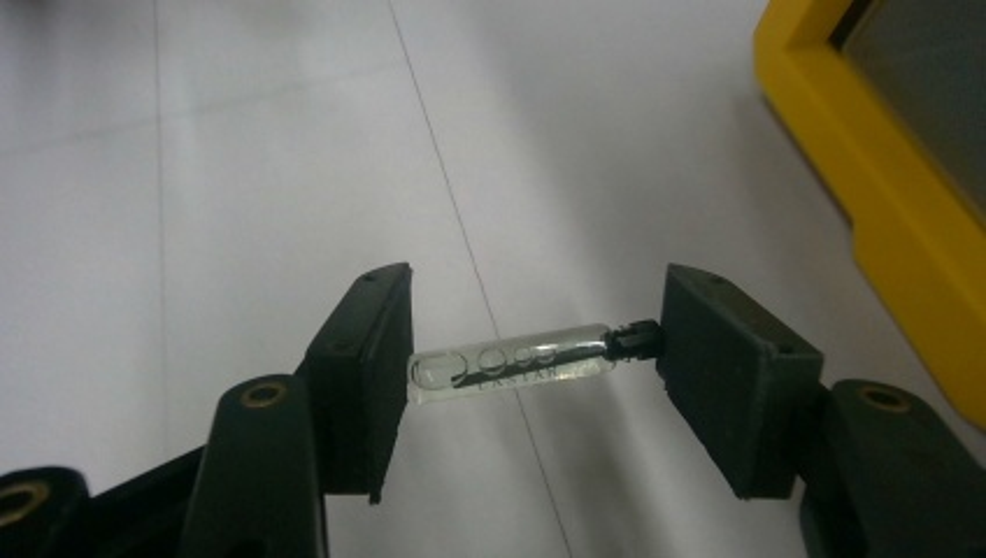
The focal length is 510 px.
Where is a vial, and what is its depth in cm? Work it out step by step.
Position in the image: (477, 368)
Edges: (409, 380), (604, 348)
Apparent size = √((604 − 409)² + (380 − 348)²) = 198 px
Actual size ≈ 3.3 cm
Distance = focal length × actual size / apparent size = 510 × 3.3 / 198 = 8.5 cm
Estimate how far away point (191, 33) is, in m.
0.198
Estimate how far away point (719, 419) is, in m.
0.078
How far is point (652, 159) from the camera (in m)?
0.169
